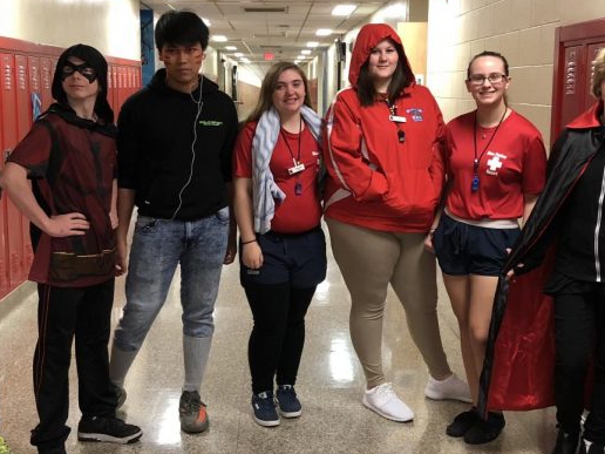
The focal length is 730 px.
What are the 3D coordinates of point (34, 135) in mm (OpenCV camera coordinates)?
(-841, -287, 2264)

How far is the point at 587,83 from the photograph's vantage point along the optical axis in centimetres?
297

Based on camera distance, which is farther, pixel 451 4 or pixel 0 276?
pixel 451 4

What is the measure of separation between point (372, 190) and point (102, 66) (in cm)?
100

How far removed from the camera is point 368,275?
2.76 metres

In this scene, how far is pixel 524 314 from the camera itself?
103 inches

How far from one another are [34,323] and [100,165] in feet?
7.02

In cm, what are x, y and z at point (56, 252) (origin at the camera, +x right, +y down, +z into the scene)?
(-79, 8, 233)

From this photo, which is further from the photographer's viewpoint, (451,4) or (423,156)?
(451,4)

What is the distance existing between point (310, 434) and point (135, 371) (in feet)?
3.35

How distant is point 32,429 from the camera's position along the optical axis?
2692mm

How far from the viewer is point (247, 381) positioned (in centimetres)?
333

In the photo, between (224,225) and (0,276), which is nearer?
(224,225)

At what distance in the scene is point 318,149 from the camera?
2.66 metres

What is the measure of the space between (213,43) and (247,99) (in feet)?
42.6

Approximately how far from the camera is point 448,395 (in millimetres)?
3098

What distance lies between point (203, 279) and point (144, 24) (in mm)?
7959

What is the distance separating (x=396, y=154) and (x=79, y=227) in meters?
1.12

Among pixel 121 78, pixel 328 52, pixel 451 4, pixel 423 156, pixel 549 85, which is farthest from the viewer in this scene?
pixel 328 52

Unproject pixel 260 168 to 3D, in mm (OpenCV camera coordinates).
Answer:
(-147, -207, 2549)

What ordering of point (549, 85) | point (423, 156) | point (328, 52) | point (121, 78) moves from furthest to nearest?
point (328, 52) → point (121, 78) → point (549, 85) → point (423, 156)

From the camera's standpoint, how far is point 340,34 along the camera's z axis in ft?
44.4

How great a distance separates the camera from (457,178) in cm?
260
